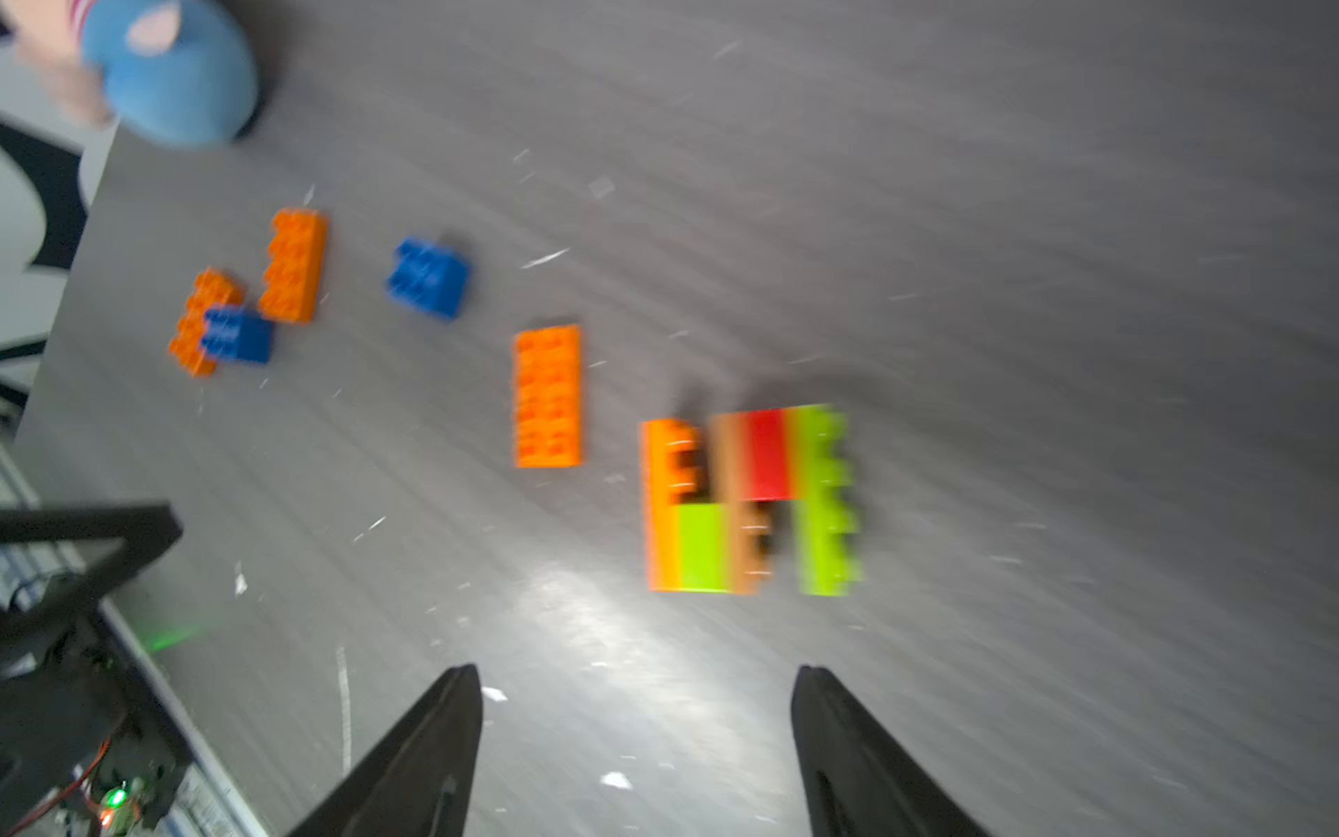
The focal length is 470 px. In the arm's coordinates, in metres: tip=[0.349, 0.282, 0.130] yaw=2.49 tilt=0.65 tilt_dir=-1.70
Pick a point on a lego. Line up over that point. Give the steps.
Lego: at (429, 280)
Going straight down, the gripper lands at: (731, 588)
Offset right in the image ≈ -0.159 m
Offset up in the image ≈ 0.131 m
Image right, in the arm's axes = (cos(yaw), sin(yaw)) = (cos(2.49), sin(2.49)) = (-0.795, 0.606)
Image up, in the arm's axes = (-sin(yaw), cos(yaw)) = (-0.606, -0.795)
Move = offset right × image right + offset up × image up = -0.159 × (-0.795, 0.606) + 0.131 × (-0.606, -0.795) = (0.047, -0.200) m
New position = tip + move = (0.349, 0.282) + (0.047, -0.200) = (0.396, 0.082) m
Length of the move = √(0.047² + (-0.200)²) = 0.205 m
Already lined up (within 0.02 m)? 0.205 ≥ 0.02, so no
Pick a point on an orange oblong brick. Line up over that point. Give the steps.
Orange oblong brick: at (286, 303)
Going straight down, the gripper lands at: (731, 588)
Offset right in the image ≈ -0.279 m
Offset up in the image ≈ 0.134 m
Image right, in the arm's axes = (cos(yaw), sin(yaw)) = (cos(2.49), sin(2.49)) = (-0.795, 0.606)
Image up, in the arm's axes = (-sin(yaw), cos(yaw)) = (-0.606, -0.795)
Move = offset right × image right + offset up × image up = -0.279 × (-0.795, 0.606) + 0.134 × (-0.606, -0.795) = (0.141, -0.276) m
New position = tip + move = (0.349, 0.282) + (0.141, -0.276) = (0.490, 0.006) m
Length of the move = √(0.141² + (-0.276)²) = 0.310 m
Already lined up (within 0.02 m)? 0.310 ≥ 0.02, so no
